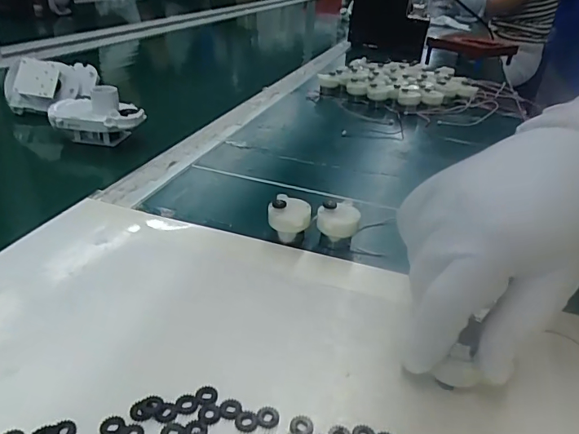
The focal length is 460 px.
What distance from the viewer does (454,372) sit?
0.770ft

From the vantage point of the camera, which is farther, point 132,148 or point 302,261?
point 132,148

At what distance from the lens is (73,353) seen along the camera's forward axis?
24.2cm

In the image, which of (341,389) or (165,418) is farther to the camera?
(341,389)

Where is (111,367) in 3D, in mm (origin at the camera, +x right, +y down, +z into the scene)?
(-92, 78, 237)

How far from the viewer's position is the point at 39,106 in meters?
0.539

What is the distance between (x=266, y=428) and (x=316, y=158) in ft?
1.063

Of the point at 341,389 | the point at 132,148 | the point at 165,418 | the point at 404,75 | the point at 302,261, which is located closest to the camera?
the point at 165,418

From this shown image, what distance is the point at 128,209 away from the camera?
37.4cm

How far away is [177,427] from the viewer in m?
0.210

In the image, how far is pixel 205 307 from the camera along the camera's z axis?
28.0 centimetres

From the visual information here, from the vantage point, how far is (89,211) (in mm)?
363

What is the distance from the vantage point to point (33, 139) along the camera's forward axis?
56.1 centimetres

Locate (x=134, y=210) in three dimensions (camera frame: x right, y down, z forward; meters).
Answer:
(-0.125, -0.006, 0.369)

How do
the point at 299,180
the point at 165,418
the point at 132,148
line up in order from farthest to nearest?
the point at 132,148 > the point at 299,180 > the point at 165,418

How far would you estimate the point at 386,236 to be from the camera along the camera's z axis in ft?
1.227

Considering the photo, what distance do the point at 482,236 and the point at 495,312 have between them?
0.040 metres

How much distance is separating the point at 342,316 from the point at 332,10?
2133mm

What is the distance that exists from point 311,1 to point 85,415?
2064 mm

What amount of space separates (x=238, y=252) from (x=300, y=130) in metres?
0.274

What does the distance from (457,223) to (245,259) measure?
16.0 cm

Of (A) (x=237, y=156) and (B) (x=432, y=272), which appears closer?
(B) (x=432, y=272)

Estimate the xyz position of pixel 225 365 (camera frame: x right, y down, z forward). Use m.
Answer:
(-0.034, 0.079, 0.242)
